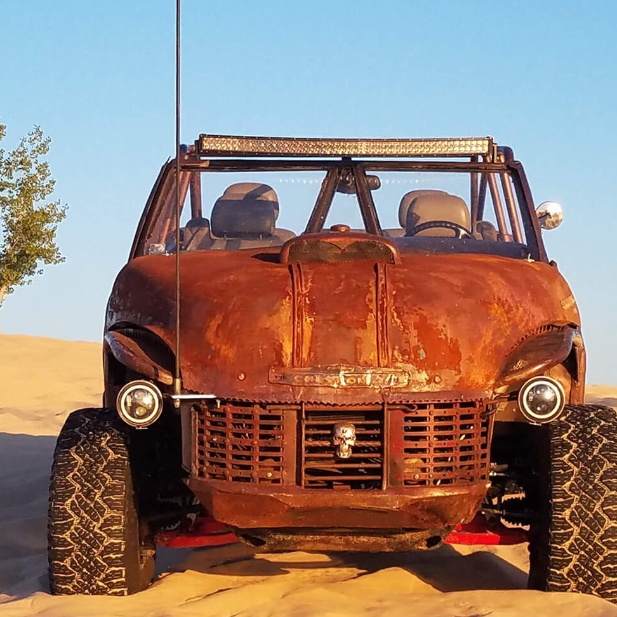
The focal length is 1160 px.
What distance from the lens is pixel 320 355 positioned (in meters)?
4.41

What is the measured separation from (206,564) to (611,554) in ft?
7.10

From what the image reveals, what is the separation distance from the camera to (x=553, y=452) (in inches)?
189

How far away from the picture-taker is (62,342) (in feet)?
69.0

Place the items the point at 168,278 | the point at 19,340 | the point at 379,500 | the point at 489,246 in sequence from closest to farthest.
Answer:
the point at 379,500, the point at 168,278, the point at 489,246, the point at 19,340

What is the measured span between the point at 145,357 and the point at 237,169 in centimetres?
214

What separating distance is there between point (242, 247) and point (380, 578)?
198cm

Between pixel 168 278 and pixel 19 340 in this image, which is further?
pixel 19 340

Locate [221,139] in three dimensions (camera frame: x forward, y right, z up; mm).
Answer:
(6528, -489, 944)

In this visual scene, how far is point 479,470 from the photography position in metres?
4.39

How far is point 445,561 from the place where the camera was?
238 inches

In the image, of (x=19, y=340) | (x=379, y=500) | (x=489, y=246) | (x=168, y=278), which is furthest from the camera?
(x=19, y=340)

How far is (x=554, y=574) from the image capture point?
479 centimetres

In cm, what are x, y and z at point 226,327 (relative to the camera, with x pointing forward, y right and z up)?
(454, -32, -8)

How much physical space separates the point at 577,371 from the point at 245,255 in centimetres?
158

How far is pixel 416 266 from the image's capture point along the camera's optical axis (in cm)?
490

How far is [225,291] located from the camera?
186 inches

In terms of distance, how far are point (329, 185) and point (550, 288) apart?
1860mm

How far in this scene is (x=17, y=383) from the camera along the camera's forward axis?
15.8 metres

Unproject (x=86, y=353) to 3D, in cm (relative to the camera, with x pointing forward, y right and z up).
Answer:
(1976, -376, -77)

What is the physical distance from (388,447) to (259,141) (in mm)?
2766

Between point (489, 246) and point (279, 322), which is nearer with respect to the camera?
point (279, 322)

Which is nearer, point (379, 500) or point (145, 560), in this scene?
point (379, 500)
